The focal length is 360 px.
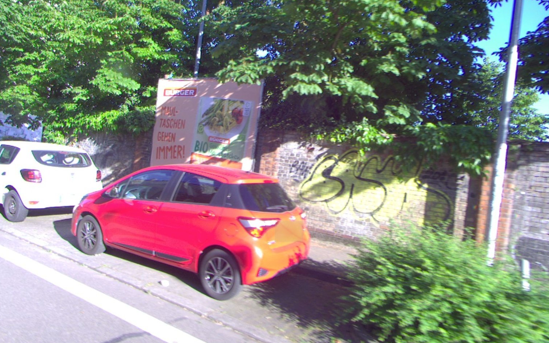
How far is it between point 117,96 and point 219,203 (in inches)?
351

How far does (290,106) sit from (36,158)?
5.31 m

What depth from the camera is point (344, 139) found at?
288 inches

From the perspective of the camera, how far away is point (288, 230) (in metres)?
4.62

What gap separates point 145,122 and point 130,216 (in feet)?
19.2

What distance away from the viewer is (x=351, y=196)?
7.22 m

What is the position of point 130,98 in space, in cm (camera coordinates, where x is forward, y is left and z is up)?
(1180, 472, 231)

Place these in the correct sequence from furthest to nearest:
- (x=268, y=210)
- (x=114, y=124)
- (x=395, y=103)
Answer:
(x=114, y=124), (x=395, y=103), (x=268, y=210)

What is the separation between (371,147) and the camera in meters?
7.01

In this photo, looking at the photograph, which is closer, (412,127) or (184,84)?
(412,127)

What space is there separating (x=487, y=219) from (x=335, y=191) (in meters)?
2.76

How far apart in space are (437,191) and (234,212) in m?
4.06

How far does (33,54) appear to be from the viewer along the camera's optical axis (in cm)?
1425

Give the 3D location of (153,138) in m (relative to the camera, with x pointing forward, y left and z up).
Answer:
(10.38, 3.49, 0.92)

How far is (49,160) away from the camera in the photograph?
23.6ft

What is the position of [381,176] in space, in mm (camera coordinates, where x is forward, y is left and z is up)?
(6958, -2096, -88)

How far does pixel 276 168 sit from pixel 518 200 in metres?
4.61

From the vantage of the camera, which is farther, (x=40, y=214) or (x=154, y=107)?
(x=154, y=107)

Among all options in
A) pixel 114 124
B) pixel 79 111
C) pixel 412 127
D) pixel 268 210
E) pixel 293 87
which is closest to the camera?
pixel 268 210

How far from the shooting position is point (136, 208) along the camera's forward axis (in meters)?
4.97

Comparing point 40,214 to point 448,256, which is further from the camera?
point 40,214

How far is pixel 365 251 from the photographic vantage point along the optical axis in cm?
701

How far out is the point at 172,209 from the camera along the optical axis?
15.2ft
